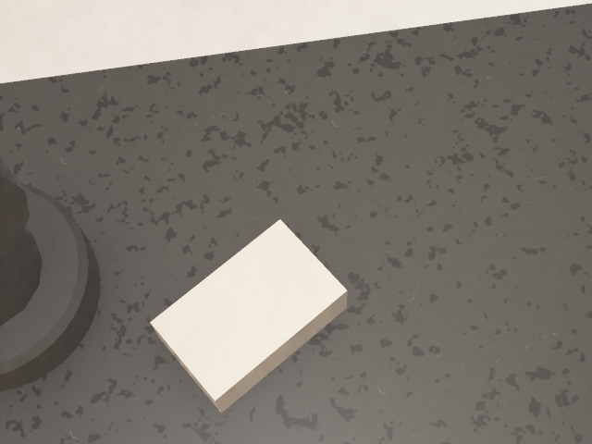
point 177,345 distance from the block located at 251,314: 4 cm
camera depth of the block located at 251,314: 46 cm
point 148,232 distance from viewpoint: 51 cm
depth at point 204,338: 46 cm
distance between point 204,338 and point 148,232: 8 cm
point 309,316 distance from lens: 46 cm
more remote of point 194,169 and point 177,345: Point 194,169
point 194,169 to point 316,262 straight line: 10 cm
